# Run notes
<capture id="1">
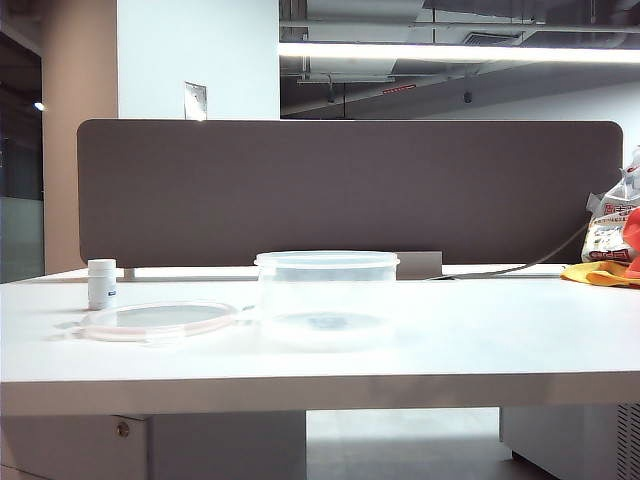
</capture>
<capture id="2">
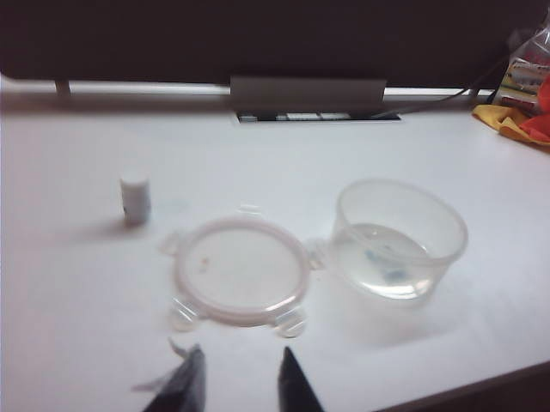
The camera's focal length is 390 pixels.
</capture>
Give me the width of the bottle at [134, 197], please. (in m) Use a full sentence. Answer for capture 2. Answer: In reality, the bottle at [134, 197] is 0.033 meters wide.
